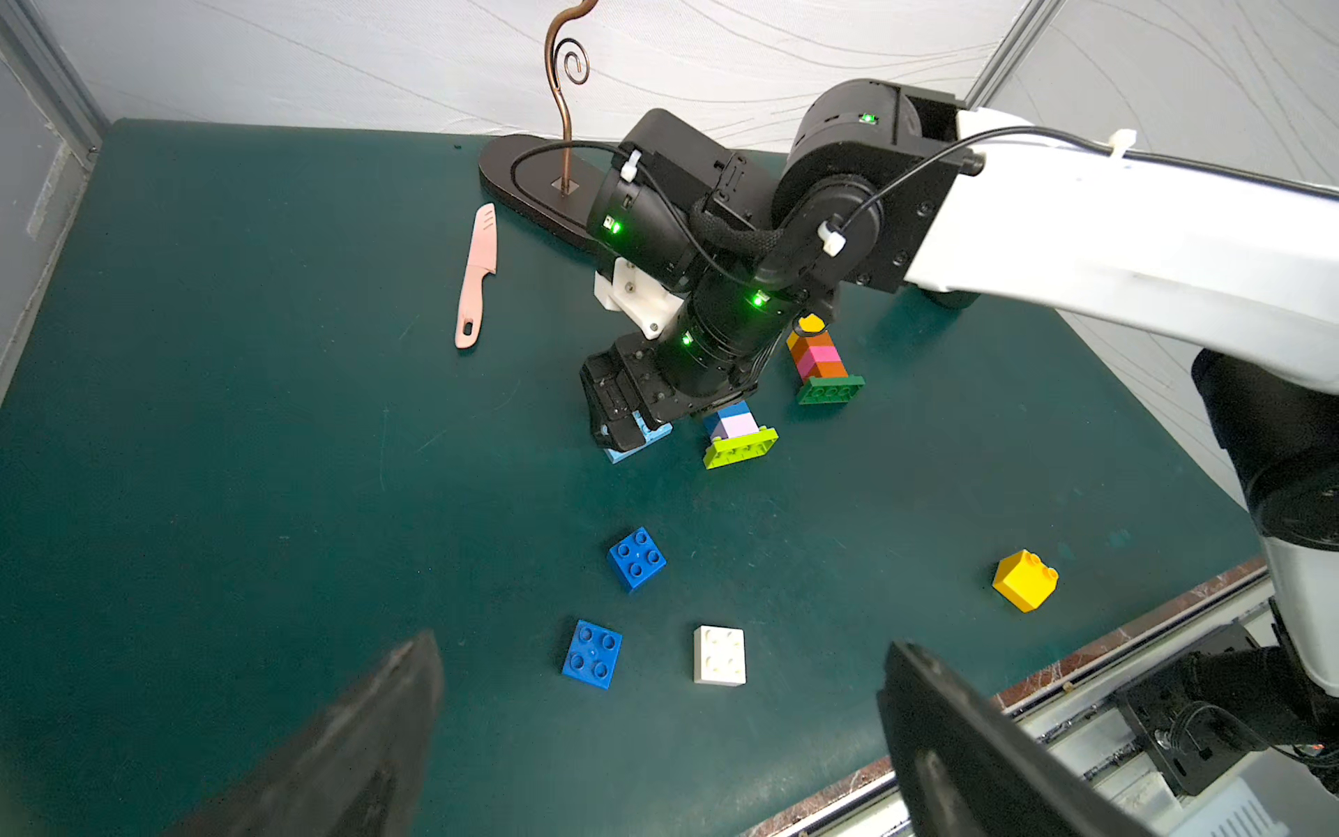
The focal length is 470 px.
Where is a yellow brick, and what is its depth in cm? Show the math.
Location: (1025, 579)
Opposite edges: (1008, 599), (1040, 560)
Span in pixels = √((1040 − 1008)² + (599 − 560)²) = 50 px
Physical span ≈ 4.2 cm
Distance = focal length × physical span / span in pixels = 470 × 4.2 / 50 = 39.5 cm
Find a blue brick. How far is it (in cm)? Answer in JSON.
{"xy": [593, 652], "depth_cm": 31.0}
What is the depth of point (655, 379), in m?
0.327
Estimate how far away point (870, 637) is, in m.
0.370
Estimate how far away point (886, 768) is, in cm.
32.5
